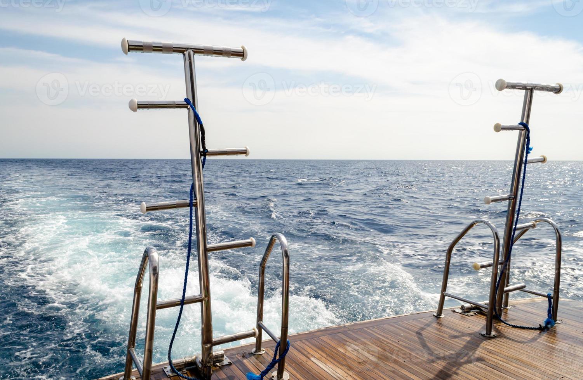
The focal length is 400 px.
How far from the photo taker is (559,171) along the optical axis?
66625 mm

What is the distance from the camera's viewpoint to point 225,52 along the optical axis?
2.00 meters

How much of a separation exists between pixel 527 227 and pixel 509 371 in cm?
125

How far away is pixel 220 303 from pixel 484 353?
3.76 m

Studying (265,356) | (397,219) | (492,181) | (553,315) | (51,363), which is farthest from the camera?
(492,181)

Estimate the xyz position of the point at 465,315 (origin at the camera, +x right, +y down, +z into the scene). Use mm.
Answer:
(1538, 1109, 3529)

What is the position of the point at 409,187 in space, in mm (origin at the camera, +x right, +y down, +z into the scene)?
(8992, -162, 30250)

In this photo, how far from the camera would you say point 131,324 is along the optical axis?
1.95m

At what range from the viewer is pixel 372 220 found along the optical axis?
45.8 feet

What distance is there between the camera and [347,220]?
13547 millimetres

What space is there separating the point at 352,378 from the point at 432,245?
8.42 m

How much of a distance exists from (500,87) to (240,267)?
561cm

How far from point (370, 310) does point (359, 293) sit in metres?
0.60

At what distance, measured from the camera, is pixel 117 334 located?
15.3 ft

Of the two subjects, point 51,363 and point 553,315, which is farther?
point 51,363

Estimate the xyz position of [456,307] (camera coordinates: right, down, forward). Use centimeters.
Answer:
(151, 108, 365)

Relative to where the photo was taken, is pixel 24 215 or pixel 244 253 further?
pixel 24 215

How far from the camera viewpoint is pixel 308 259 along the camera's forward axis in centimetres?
818

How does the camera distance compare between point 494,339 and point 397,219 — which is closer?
point 494,339

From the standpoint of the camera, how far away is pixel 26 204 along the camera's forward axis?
13164 mm

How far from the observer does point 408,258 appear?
8.77 metres

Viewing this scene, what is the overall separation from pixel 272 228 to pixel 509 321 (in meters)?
8.51

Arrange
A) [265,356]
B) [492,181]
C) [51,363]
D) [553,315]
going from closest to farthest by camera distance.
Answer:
[265,356]
[553,315]
[51,363]
[492,181]
